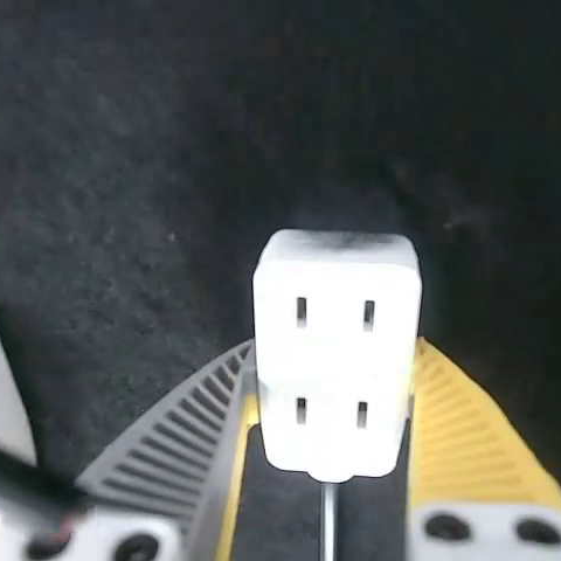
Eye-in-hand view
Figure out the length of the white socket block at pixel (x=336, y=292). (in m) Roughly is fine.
0.05
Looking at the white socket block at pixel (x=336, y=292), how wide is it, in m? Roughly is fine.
0.03
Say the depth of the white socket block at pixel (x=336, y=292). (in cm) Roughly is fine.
9
